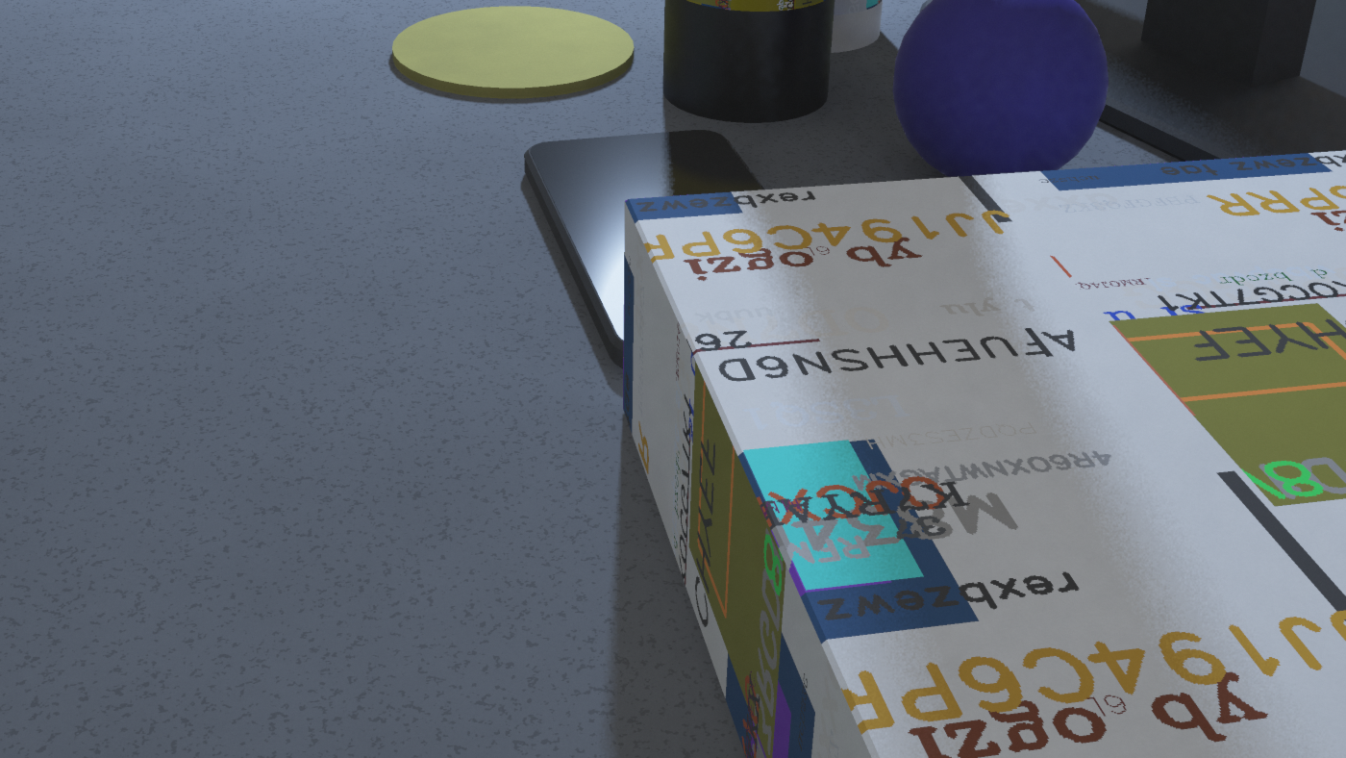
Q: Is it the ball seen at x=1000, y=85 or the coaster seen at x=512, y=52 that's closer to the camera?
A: ball
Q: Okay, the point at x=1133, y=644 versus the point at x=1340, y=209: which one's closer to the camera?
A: point at x=1133, y=644
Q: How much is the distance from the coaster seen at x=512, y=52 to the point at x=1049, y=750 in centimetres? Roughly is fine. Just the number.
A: 45
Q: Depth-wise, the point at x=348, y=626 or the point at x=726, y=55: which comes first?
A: point at x=348, y=626
